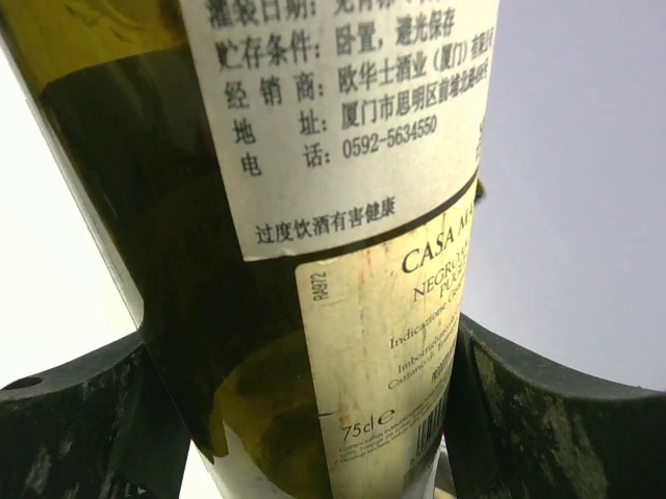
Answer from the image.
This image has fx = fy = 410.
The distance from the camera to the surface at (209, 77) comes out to 4 cm.
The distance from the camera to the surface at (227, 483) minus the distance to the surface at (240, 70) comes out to 5 cm.
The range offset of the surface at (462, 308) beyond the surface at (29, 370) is 39 cm.
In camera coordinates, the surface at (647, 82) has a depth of 51 cm.
